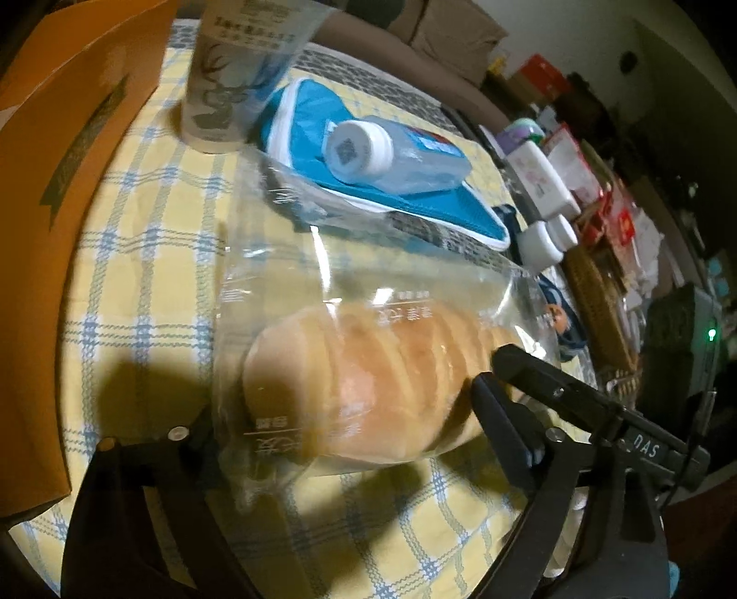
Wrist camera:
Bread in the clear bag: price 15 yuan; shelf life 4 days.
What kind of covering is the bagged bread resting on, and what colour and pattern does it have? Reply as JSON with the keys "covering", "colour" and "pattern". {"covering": "tablecloth", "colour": "yellow with blue and white", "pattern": "checked"}
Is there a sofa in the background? Yes, there is.
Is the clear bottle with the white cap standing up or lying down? The bottle is lying on its side.
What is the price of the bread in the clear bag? 15 yuan
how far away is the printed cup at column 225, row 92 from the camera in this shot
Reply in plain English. The printed cup at column 225, row 92 sits about 11.7 centimetres away.
